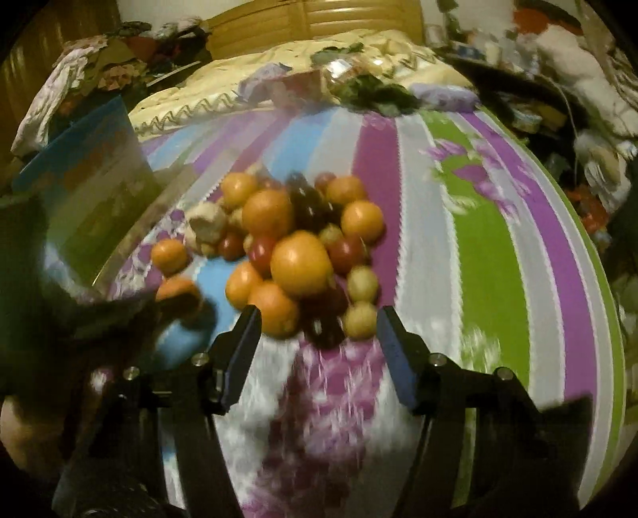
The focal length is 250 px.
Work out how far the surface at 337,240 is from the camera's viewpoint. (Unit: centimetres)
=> It's roughly 19.3 centimetres from the lens.
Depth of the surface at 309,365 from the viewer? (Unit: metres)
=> Its depth is about 0.153 metres.
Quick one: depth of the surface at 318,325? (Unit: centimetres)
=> Maybe 15.4 centimetres.
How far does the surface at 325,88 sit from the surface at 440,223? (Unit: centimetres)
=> 45.8 centimetres
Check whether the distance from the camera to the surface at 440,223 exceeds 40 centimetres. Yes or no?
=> No
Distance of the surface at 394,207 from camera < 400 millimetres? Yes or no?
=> Yes
